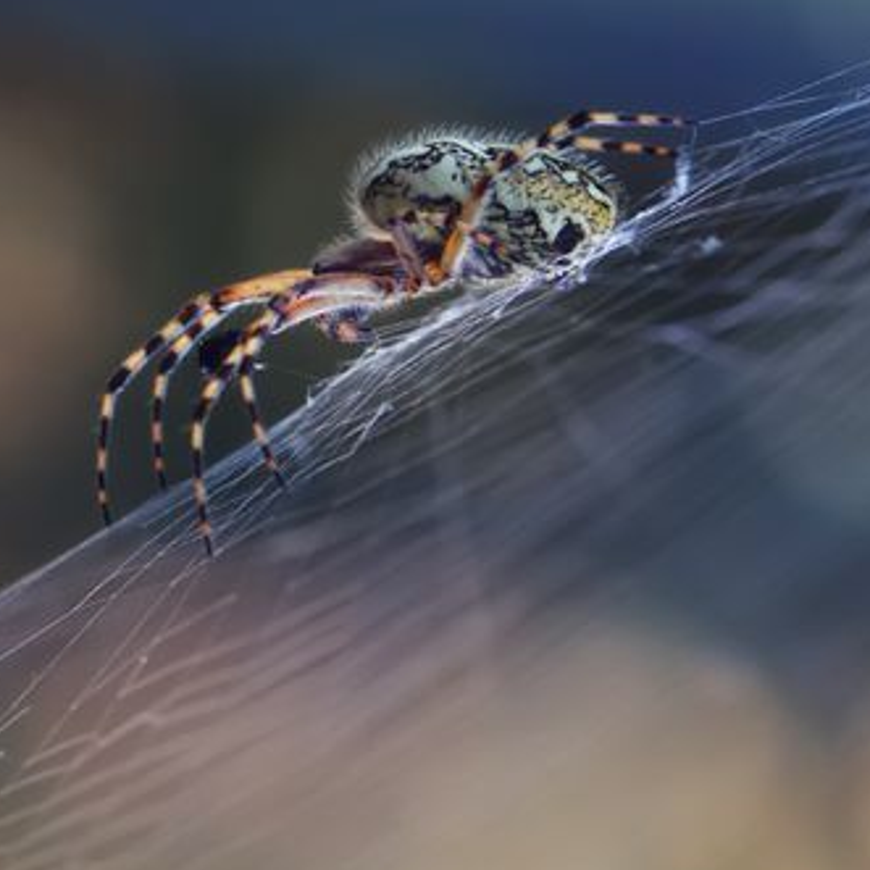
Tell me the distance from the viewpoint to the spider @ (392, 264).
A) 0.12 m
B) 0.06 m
A)
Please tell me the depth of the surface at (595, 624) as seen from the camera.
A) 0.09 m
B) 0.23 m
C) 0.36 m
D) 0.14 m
A)
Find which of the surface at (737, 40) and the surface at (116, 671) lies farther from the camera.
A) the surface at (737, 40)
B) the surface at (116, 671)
A)
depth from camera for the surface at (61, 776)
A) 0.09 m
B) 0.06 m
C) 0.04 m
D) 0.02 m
A)
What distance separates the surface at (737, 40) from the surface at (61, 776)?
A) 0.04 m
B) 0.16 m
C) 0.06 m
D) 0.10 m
C)
